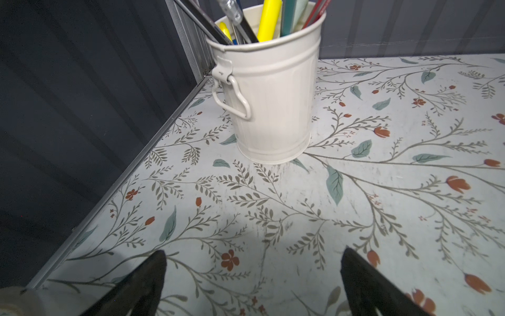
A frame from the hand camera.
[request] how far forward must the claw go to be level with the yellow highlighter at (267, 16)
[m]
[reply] 0.127 metres or so.
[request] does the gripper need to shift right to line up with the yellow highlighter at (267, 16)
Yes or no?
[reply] yes
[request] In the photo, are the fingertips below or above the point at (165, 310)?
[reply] In the photo, the fingertips are above the point at (165, 310).
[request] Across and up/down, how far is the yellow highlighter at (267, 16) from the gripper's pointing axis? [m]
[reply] The gripper should go 0.013 metres to the right and 0.121 metres up.
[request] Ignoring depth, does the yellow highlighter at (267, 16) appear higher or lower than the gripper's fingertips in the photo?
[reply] The yellow highlighter at (267, 16) is higher in the photo.
